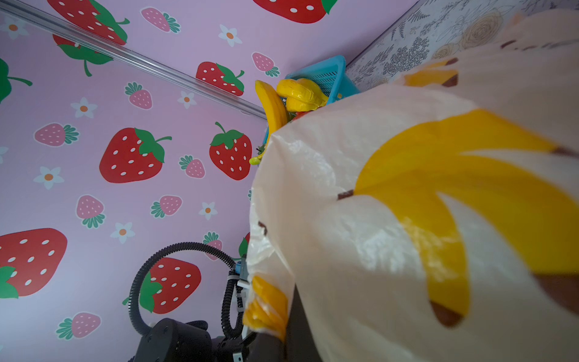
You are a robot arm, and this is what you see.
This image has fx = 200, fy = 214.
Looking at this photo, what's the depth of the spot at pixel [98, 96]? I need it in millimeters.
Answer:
646
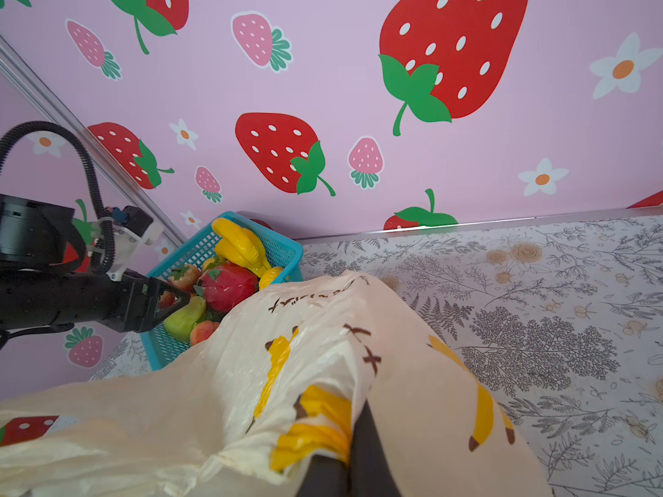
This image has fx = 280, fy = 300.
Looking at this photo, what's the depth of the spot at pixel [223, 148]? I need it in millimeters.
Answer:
602
